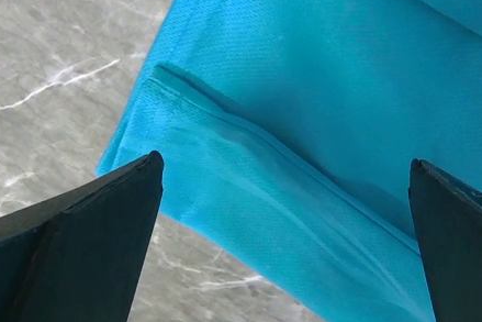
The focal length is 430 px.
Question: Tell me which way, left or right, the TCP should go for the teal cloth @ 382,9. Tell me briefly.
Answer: To line up with the teal cloth @ 382,9, the gripper must shift right.

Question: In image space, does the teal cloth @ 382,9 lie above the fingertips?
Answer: Yes.

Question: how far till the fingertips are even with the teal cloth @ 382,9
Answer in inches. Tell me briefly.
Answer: Looking down the gripper's axis, the fingertips are behind the teal cloth @ 382,9 by 1.6 in.

